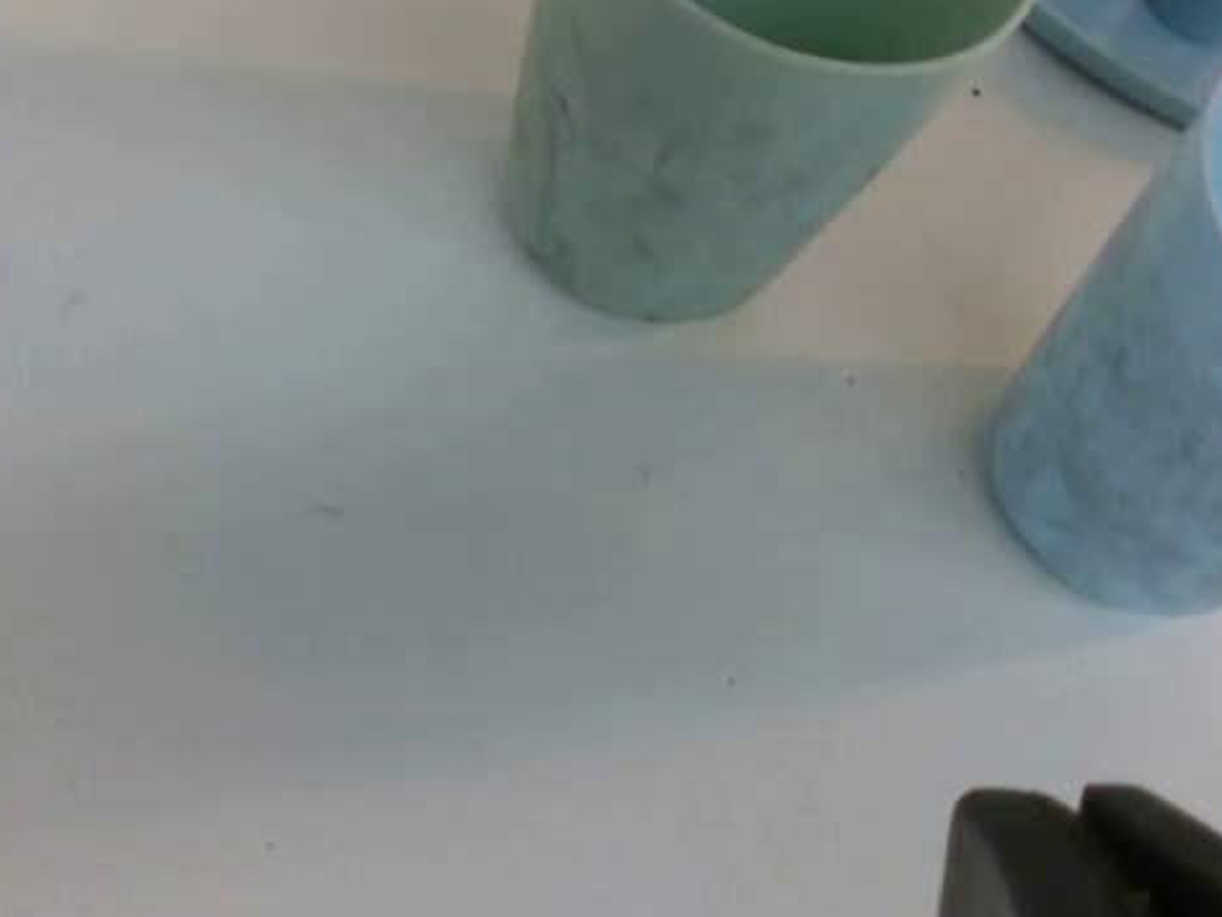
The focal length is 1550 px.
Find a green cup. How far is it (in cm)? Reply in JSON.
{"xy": [753, 81], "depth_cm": 23.8}
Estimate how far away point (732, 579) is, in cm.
29.0
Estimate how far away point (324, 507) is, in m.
0.283
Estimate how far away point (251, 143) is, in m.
0.321
